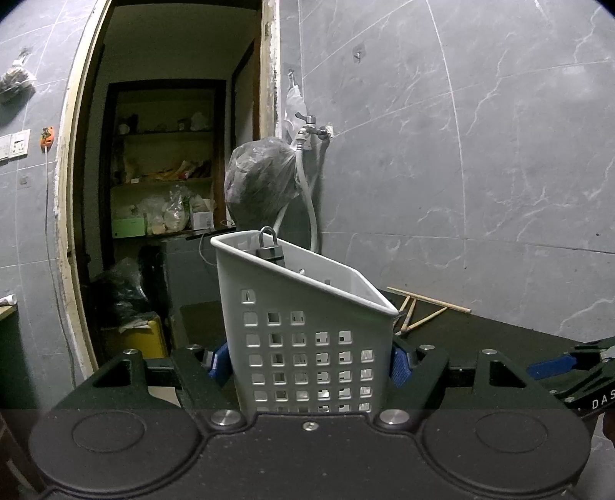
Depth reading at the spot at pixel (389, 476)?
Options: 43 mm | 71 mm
43 mm
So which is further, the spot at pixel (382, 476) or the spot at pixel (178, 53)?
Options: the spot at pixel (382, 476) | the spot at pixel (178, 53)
the spot at pixel (178, 53)
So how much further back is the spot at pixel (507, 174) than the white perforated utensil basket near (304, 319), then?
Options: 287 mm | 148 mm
287 mm
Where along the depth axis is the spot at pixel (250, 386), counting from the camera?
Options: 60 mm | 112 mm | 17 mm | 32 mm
112 mm
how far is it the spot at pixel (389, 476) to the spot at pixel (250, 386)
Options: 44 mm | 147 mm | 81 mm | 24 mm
81 mm
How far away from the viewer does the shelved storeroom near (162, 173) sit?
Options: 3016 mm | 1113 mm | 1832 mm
1832 mm
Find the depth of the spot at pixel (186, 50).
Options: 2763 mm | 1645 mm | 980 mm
1645 mm
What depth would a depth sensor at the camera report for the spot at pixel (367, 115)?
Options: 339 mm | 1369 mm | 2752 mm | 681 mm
681 mm
